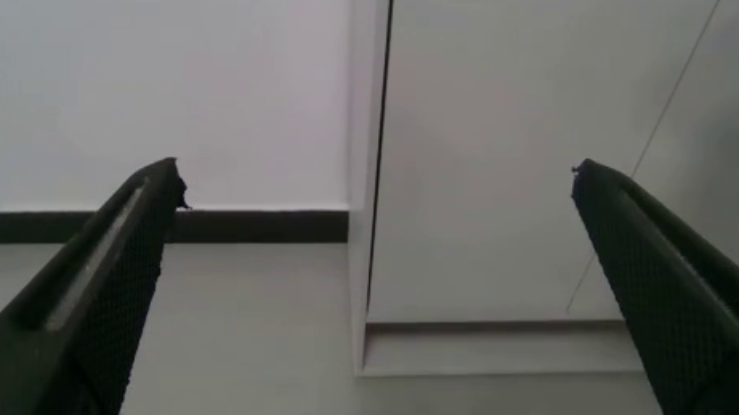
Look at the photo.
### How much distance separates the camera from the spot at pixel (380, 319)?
60.6 cm

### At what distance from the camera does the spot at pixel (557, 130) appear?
44.6 cm

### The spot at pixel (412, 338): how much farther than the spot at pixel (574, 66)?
30.8 cm

